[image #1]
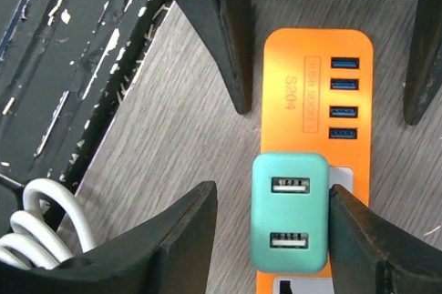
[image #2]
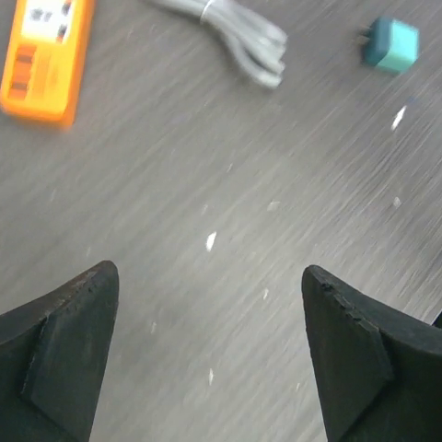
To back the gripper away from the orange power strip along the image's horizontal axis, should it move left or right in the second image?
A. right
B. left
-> A
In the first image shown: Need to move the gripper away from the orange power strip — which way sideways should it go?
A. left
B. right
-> A
